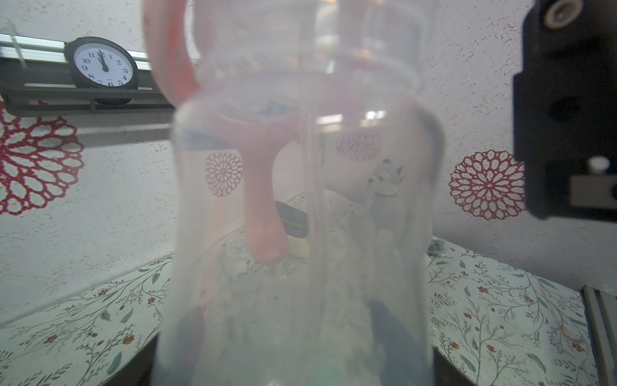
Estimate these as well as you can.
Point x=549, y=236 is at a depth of 49.7 cm.
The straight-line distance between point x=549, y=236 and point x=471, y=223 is 13.8 cm.
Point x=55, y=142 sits 38.7 cm from the camera.
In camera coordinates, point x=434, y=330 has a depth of 37.6 cm.
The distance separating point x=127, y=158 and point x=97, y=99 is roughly 13.8 cm.
